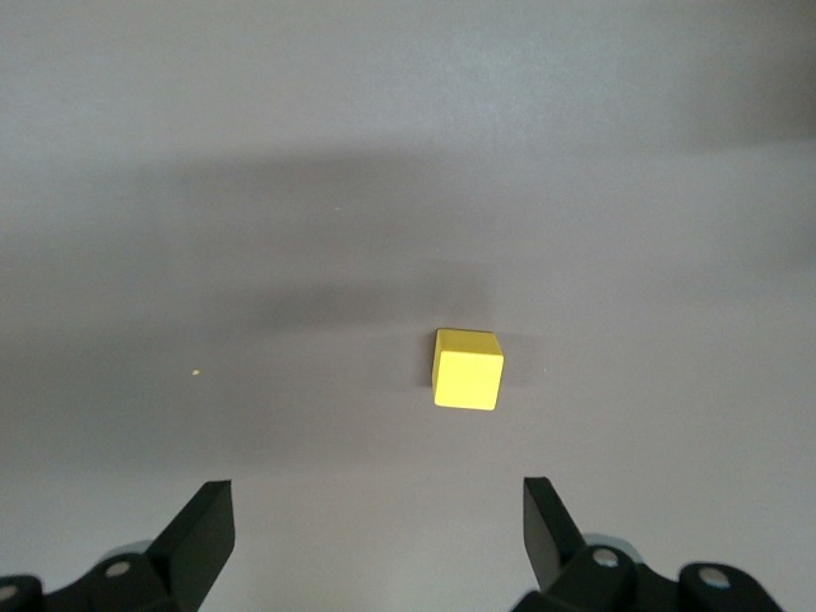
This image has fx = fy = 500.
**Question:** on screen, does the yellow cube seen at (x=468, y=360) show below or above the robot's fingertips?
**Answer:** above

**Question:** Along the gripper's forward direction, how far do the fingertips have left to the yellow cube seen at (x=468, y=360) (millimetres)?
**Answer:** 219 mm

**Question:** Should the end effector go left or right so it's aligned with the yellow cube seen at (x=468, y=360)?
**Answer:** right

